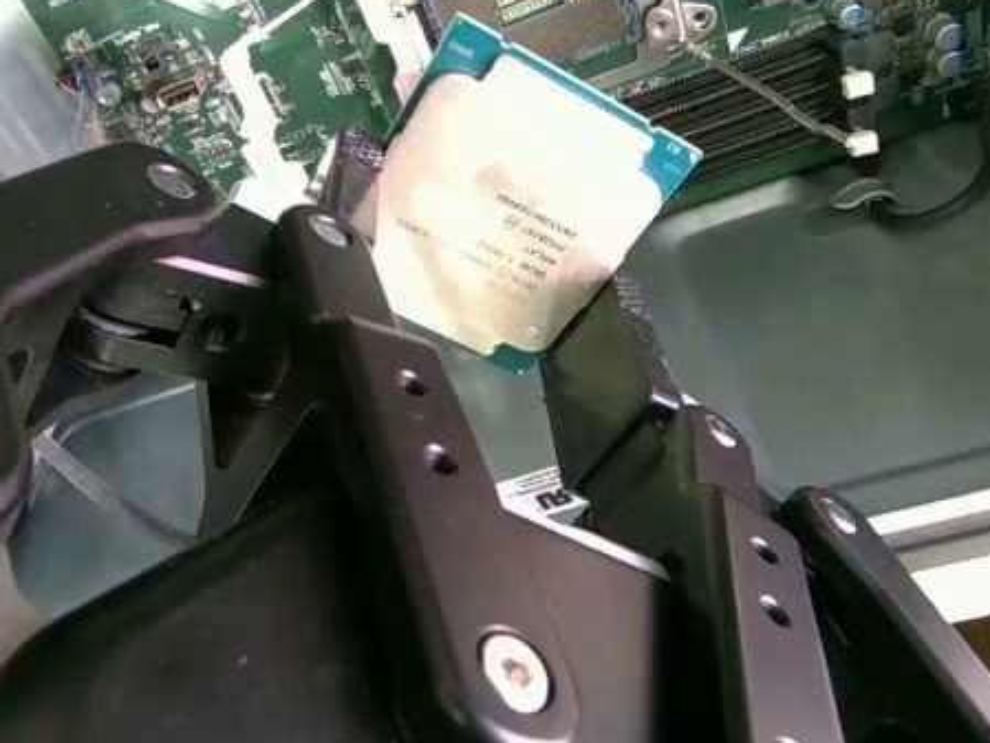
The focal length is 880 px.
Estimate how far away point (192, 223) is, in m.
0.103
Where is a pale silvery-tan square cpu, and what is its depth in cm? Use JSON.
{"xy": [521, 192], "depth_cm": 14.1}
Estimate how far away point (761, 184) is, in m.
0.297
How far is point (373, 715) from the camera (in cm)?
6.2
